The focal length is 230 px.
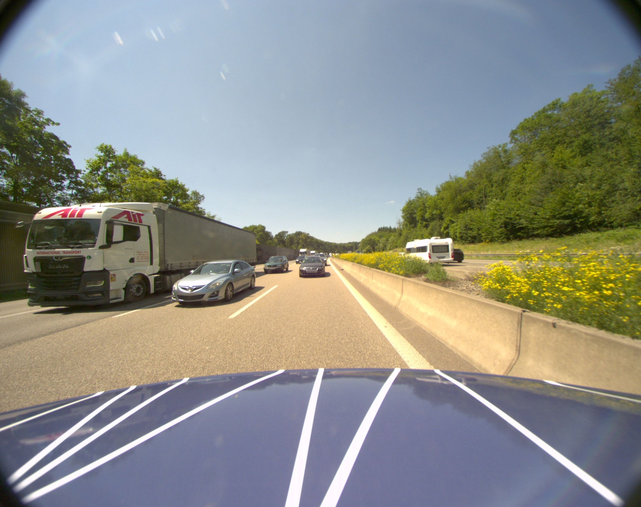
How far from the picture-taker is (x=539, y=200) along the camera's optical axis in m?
29.6

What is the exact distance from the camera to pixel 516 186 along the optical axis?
127ft

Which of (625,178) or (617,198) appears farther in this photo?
(617,198)

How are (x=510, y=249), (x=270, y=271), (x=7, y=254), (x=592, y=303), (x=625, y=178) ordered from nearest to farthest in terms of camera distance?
(x=592, y=303) → (x=7, y=254) → (x=270, y=271) → (x=625, y=178) → (x=510, y=249)

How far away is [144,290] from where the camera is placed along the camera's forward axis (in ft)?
29.1

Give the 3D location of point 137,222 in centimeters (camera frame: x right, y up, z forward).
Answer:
(-706, 128, 864)

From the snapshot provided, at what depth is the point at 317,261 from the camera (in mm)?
17036

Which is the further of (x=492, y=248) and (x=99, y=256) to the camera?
(x=492, y=248)

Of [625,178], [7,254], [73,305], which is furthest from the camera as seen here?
[625,178]

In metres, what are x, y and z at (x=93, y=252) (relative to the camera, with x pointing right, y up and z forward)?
(-7.17, 0.12, 7.07)

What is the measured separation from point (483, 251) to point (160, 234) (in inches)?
1661

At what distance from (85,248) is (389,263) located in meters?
10.4

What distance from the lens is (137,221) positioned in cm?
866

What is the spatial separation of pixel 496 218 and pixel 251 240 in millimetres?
38772

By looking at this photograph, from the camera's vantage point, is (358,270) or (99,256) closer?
(99,256)

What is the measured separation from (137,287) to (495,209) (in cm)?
4702

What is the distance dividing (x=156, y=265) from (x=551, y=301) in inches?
462

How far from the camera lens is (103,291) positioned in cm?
720

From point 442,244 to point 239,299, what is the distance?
15786mm

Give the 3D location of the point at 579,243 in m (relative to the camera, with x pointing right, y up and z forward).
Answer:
(26.28, 1.26, 22.95)

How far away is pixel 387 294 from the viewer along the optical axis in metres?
7.03

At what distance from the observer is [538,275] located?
2909 millimetres

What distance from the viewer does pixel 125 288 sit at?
7.92m
